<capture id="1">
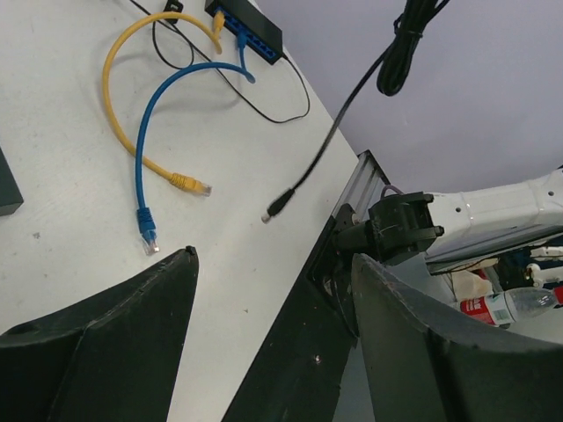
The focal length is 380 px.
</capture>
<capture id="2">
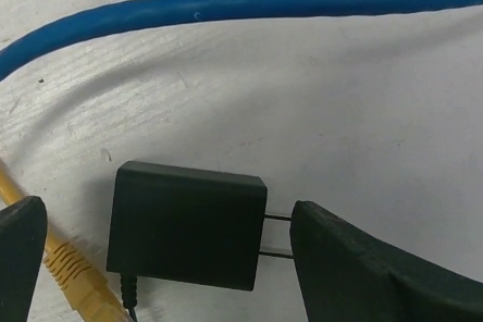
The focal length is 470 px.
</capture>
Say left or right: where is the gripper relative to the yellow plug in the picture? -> right
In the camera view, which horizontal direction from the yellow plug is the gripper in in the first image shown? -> right
